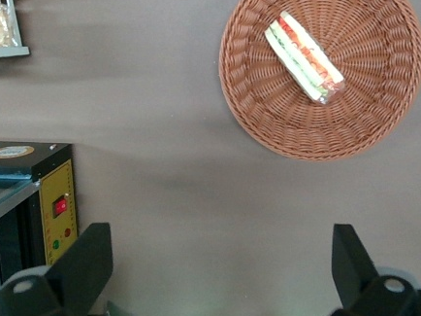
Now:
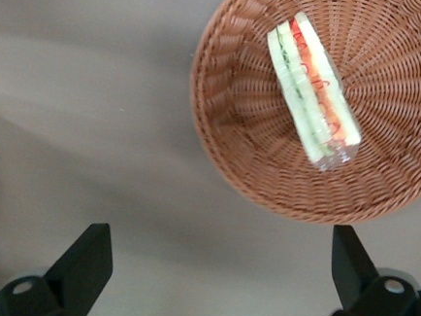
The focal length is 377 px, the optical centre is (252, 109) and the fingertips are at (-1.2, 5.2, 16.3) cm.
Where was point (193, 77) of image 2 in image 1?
[221, 72]
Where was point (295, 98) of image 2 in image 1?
[293, 65]
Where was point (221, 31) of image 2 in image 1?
[233, 37]
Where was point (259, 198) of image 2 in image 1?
[287, 150]
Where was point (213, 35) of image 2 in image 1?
[229, 40]
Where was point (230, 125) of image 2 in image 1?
[253, 104]
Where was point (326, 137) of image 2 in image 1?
[320, 82]
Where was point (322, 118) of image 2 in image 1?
[315, 71]
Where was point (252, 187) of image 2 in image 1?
[281, 143]
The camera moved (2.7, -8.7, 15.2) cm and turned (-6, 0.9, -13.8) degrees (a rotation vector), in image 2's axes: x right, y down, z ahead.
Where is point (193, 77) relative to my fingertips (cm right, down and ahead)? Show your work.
In image 1: (221, 72)
Lens distortion: small
Corrected for the turn = (221, 72) rotated by (6, -0.9, 13.8) degrees = (229, 25)
Disparity in y = 25 − 77 = -52 px
Pixels from centre = 25 − 109 = -84 px
Depth = (focal length × move down − pixels from centre × move ahead) / disparity = (377 × (-8.7) − (-84) × 15.2) / (-52) = (-3279.9 − (-1276.8)) / (-52) = -2003.1 / (-52) = 38.5 cm
Right of the camera = (x − centre x) × depth / focal length = (193 − 252) × 38.5 / 377 = -6.0 cm
Down from the camera = (y − centre y) × depth / focal length = (77 − 109) × 38.5 / 377 = -3.3 cm
Offset = (right, down, depth) − fingertips = (-6.0, -3.3, 38.5) − (-1.2, 5.2, 16.3) = (-4.8, -8.5, 22.2) cm
Between the fingers? no
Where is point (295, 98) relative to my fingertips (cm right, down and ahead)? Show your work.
In image 1: (293, 65)
Lens distortion: small
Corrected for the turn = (293, 65) rotated by (6, -0.9, 13.8) degrees = (302, 35)
Disparity in y = 35 − 98 = -63 px
Pixels from centre = 35 − 109 = -74 px
Depth = (focal length × move down − pixels from centre × move ahead) / disparity = (377 × (-8.7) − (-74) × 15.2) / (-63) = (-3279.9 − (-1124.8)) / (-63) = -2155.1 / (-63) = 34.2 cm
Right of the camera = (x − centre x) × depth / focal length = (295 − 252) × 34.2 / 377 = 3.9 cm
Down from the camera = (y − centre y) × depth / focal length = (98 − 109) × 34.2 / 377 = -1.0 cm
Offset = (right, down, depth) − fingertips = (3.9, -1.0, 34.2) − (-1.2, 5.2, 16.3) = (5.1, -6.2, 17.9) cm
Between the fingers? no
